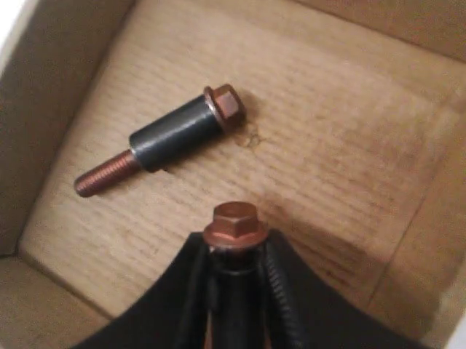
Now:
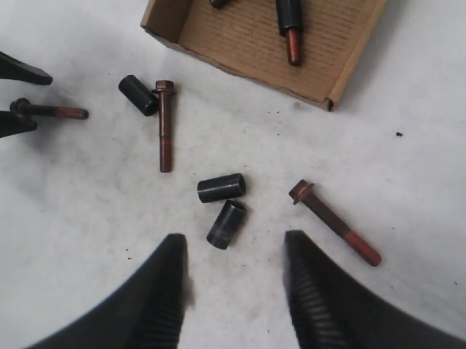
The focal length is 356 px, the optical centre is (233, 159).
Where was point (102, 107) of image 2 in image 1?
out of view
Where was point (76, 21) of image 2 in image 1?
out of view
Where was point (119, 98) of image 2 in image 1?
out of view
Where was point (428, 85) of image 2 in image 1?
out of view
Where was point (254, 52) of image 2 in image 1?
hidden
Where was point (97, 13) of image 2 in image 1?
out of view
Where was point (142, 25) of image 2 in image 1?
out of view
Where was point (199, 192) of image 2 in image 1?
out of view
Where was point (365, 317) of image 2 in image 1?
on the gripper
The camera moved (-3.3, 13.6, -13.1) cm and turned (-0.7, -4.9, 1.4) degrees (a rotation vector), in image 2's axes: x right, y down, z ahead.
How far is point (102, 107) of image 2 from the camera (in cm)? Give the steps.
Match in image 1: out of view, so can't triangulate
Depth ≈ 32.0 cm
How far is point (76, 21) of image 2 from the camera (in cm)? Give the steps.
Match in image 1: out of view, so can't triangulate
Depth ≈ 33.4 cm
